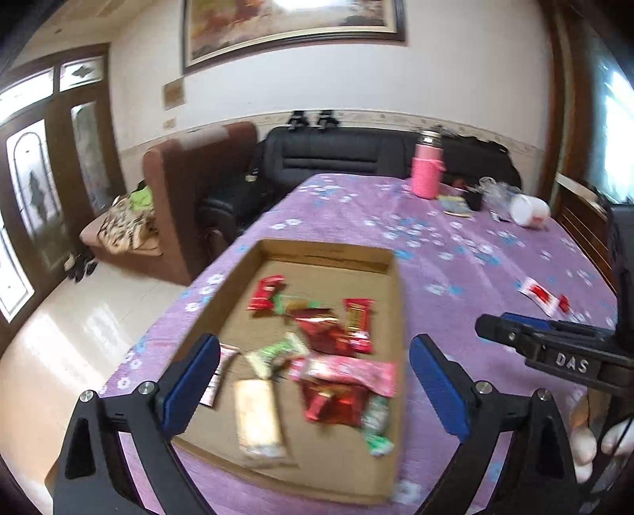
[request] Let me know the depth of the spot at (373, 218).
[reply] 49.9 cm.
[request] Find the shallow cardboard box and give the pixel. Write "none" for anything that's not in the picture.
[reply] (395, 301)
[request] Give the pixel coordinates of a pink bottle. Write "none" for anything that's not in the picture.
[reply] (426, 176)
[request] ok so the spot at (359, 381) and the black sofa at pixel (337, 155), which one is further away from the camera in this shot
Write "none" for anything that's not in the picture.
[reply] The black sofa at pixel (337, 155).
